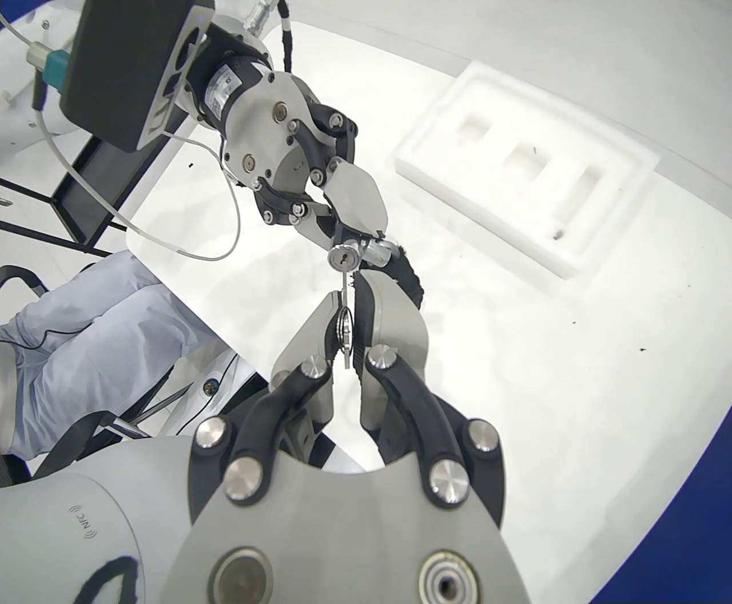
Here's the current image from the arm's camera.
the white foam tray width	0.207 metres
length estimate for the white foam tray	0.309 metres
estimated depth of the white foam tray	0.368 metres
